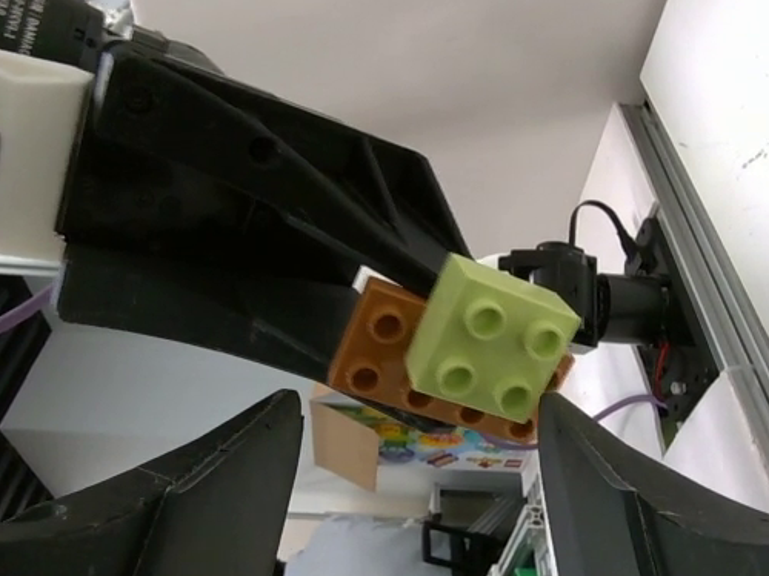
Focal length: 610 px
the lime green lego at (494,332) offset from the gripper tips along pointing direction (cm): 0.7
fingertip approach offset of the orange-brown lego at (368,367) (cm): 1.3
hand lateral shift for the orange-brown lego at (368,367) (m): left: 0.013
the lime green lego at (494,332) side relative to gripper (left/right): right
